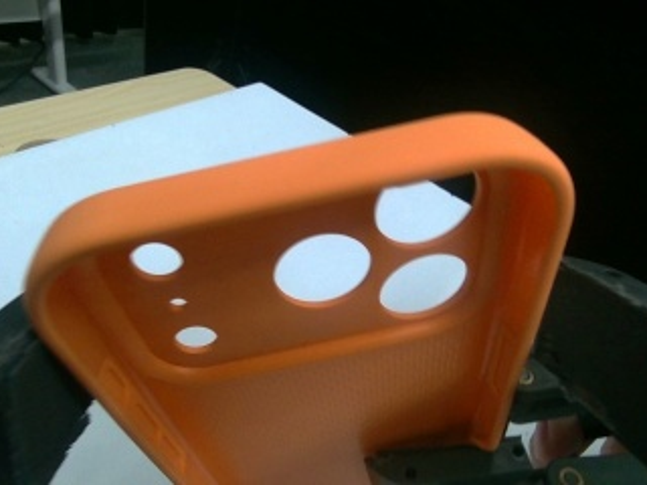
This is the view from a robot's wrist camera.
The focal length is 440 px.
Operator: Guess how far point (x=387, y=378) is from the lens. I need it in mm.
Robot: Approximately 88 mm.
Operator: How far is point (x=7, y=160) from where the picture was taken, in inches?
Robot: Approximately 11.4 in.
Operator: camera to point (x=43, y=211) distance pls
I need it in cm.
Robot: Approximately 26.9 cm.
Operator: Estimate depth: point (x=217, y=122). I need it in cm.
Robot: Approximately 40.3 cm.
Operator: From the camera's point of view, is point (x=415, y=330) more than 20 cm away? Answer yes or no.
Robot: No.
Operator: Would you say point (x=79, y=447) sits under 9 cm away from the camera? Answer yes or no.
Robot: No.
